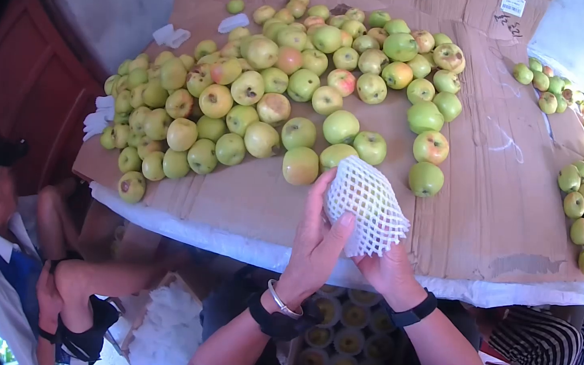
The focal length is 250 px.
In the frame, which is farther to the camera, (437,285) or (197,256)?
(197,256)

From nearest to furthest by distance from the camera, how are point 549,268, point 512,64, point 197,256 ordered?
point 549,268, point 512,64, point 197,256

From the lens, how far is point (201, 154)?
425mm

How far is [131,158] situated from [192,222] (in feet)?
0.701

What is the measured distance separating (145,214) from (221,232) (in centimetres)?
19.3

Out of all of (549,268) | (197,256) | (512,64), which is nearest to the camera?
(549,268)

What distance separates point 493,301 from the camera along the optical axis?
0.284 meters

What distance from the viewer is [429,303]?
249mm

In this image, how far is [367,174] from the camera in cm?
25.0

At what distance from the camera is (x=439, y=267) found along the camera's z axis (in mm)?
325

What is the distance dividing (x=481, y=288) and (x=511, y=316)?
33.4 centimetres

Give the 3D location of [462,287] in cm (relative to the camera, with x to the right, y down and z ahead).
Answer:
(27.5, 17.7, 30.7)

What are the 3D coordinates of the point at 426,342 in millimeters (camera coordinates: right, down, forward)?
(165, 211, 236)

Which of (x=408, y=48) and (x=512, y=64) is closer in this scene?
(x=408, y=48)

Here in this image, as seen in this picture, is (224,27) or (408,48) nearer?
(408,48)

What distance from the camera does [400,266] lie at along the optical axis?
0.255 metres

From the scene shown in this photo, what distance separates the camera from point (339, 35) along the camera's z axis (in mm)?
464

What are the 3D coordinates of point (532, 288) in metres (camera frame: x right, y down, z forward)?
(0.442, 0.205, 0.262)

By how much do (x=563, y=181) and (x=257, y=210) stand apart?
26.87 inches

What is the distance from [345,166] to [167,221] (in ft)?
1.192

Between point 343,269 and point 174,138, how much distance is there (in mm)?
358

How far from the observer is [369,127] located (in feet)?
1.454

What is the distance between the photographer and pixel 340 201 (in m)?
0.252
